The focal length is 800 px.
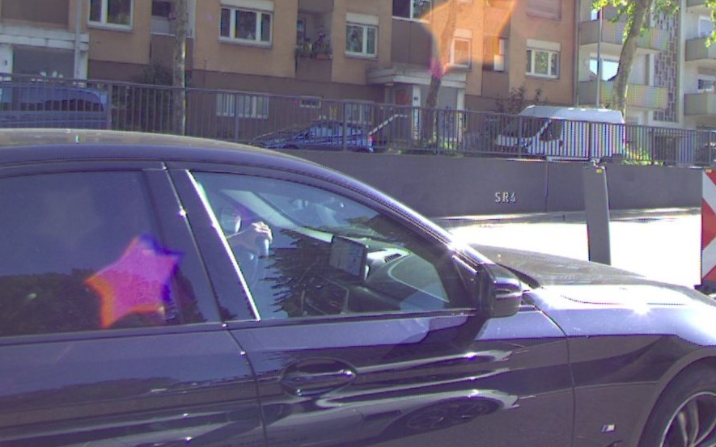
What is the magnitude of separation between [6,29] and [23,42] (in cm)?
58

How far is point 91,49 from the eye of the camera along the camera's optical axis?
2594cm

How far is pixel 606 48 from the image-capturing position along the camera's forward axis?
38.9 meters

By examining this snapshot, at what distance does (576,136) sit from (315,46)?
33.8ft

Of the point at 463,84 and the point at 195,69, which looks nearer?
the point at 195,69

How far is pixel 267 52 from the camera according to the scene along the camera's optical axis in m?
29.3

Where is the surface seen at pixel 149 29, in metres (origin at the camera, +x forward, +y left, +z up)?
(26.97, 7.25, 6.45)

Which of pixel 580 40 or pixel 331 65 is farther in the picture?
pixel 580 40

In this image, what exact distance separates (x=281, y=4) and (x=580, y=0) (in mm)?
16019

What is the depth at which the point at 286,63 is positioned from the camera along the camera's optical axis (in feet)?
97.6

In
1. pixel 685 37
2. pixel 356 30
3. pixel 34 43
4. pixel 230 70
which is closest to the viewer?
pixel 34 43

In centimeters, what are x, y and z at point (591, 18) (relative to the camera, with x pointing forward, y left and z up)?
(3672, -1092, 920)

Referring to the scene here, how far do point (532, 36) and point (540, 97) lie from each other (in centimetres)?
324

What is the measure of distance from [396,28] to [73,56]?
45.2 feet

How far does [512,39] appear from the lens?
35.6m

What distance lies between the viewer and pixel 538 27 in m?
36.4

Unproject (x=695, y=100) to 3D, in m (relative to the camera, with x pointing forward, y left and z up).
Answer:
(41.11, -17.39, 6.11)

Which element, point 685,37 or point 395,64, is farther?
point 685,37

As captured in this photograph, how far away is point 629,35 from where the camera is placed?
103 ft

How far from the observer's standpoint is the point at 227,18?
93.6ft

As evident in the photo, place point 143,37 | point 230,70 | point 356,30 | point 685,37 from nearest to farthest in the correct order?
point 143,37
point 230,70
point 356,30
point 685,37

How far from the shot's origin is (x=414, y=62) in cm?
3304

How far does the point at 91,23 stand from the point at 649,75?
2801cm
